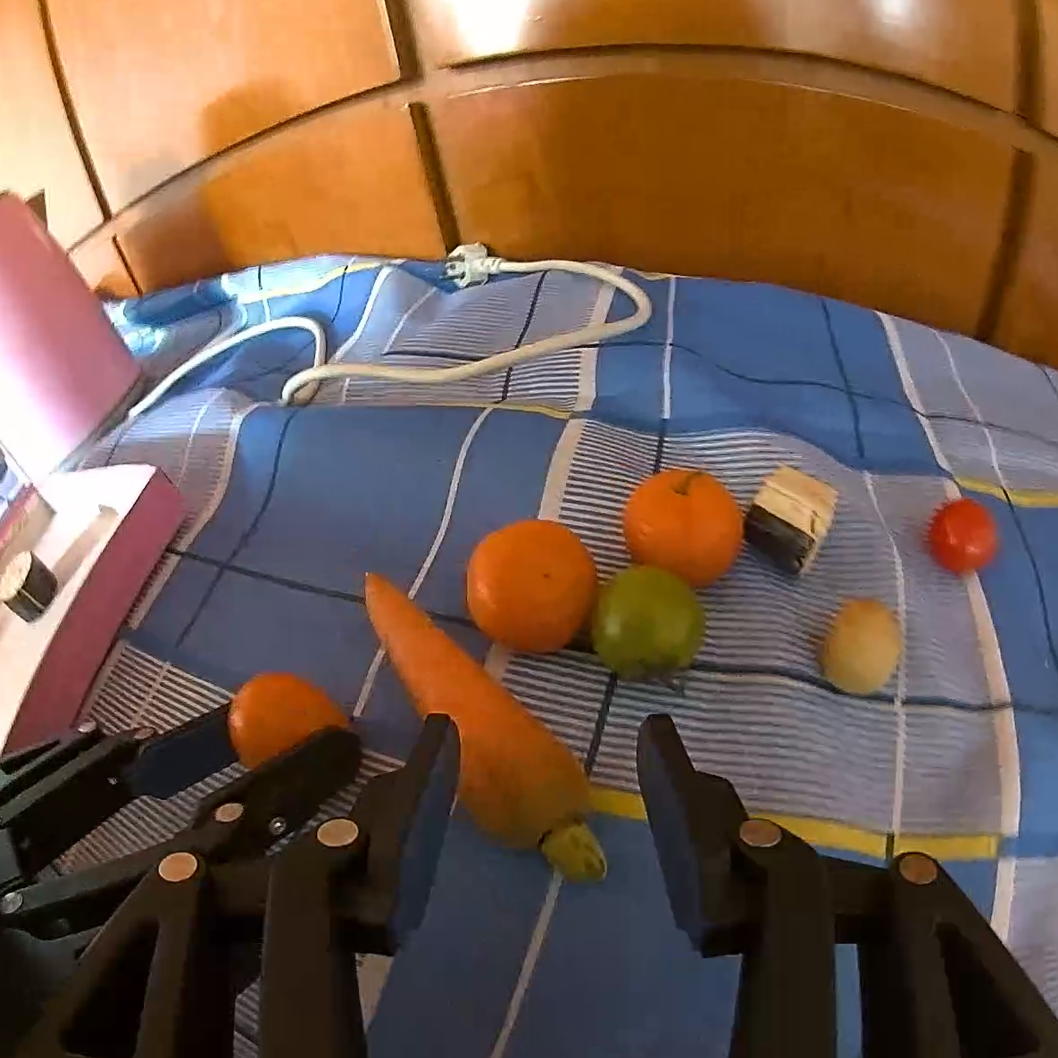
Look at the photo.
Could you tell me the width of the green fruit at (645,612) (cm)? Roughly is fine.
Just about 3 centimeters.
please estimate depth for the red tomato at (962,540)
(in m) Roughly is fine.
Maybe 0.15 meters.
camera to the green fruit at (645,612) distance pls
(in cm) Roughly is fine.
Roughly 15 centimeters.
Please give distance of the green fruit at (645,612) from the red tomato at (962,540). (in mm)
Around 123 millimeters, point to point.
